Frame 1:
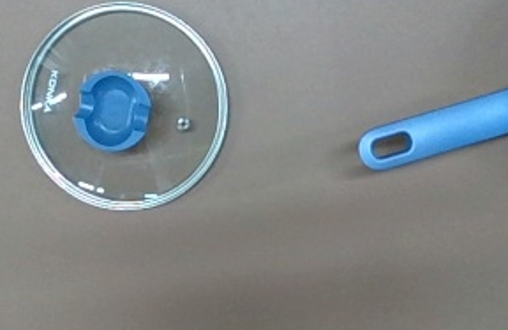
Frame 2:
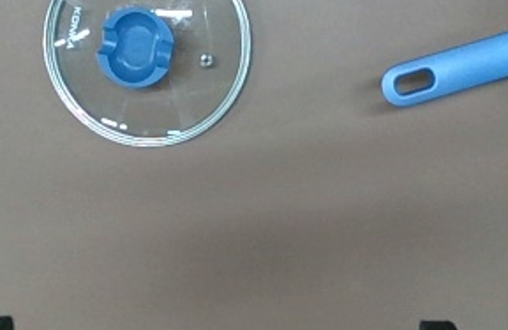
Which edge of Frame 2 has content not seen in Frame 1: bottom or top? bottom
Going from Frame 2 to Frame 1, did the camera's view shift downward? no
